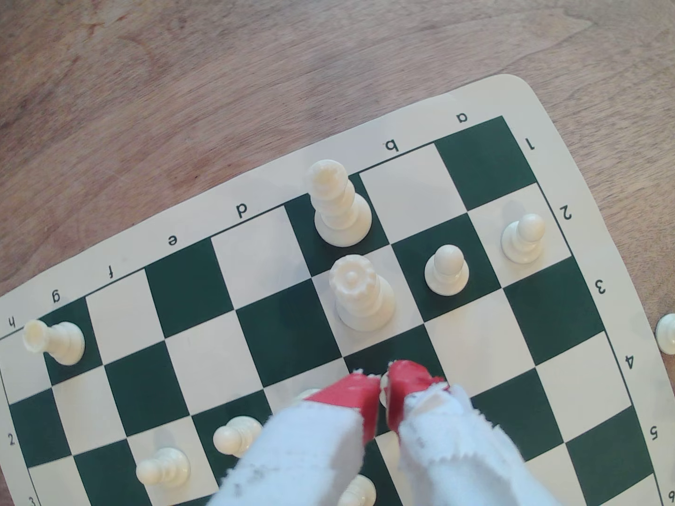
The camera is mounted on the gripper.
the surface at (590, 450) further from lens than the surface at (141, 28)
Answer yes or no.
=> No.
Give the depth of the surface at (621, 171) relative to the camera.
=> 24.6 centimeters.
So how far away from us is the surface at (446, 297) in this picture?
=> 24.4 centimeters.
i need the depth for the surface at (534, 189)
=> 25.0 centimeters.
What is the depth value of the surface at (361, 100)?
=> 27.4 centimeters.
